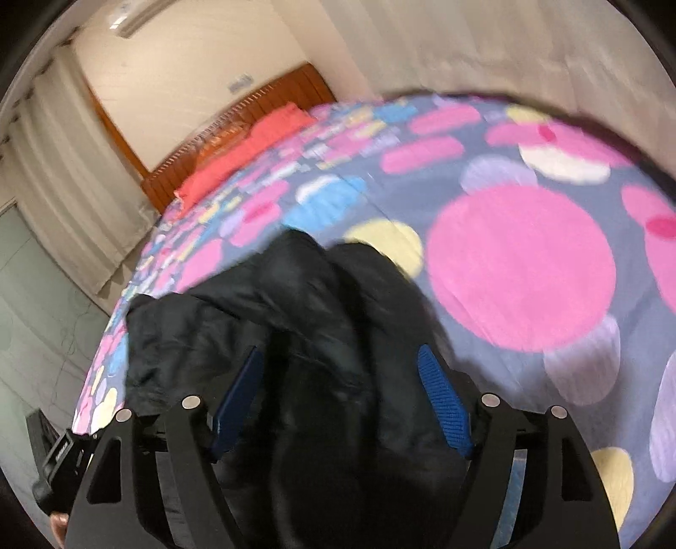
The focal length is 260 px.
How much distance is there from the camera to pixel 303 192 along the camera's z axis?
444 millimetres

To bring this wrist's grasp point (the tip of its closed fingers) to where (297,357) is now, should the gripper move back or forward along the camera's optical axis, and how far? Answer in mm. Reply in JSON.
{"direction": "forward", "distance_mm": 23}

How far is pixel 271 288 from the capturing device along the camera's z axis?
161 mm

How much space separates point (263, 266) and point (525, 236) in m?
0.202

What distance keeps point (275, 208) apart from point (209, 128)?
1.472 m

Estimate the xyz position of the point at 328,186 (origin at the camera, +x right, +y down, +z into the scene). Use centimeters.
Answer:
(-2.2, -16.2, 40.7)

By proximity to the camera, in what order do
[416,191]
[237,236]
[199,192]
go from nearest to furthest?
[416,191] → [237,236] → [199,192]

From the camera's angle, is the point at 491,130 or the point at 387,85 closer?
the point at 491,130

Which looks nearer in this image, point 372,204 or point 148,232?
point 372,204

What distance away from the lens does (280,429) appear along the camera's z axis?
0.123 metres

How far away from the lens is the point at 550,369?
10.8cm

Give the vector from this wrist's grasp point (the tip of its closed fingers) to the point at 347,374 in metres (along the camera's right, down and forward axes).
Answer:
(0.002, 0.014, 0.008)

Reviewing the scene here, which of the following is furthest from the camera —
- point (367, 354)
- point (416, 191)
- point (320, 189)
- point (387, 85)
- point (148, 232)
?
point (148, 232)

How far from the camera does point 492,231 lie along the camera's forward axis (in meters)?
0.188

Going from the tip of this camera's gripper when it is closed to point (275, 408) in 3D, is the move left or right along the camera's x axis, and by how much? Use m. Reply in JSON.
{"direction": "left", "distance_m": 0.039}

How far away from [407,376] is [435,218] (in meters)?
0.159

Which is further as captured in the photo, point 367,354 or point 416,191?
point 416,191

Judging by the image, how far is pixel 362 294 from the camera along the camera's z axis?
16.8 cm

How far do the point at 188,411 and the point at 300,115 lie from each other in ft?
4.689

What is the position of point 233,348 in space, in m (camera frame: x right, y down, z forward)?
(-0.072, 0.043, 0.157)

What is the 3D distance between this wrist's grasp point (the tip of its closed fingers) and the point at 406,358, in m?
0.037

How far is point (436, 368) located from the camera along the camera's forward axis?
91mm

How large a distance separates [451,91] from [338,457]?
0.647 metres

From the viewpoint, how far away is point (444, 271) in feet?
0.627

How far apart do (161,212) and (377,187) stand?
6.038ft

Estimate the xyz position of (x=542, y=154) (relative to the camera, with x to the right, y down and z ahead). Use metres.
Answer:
(0.239, -0.154, 0.208)

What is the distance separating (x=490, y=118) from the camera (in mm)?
323
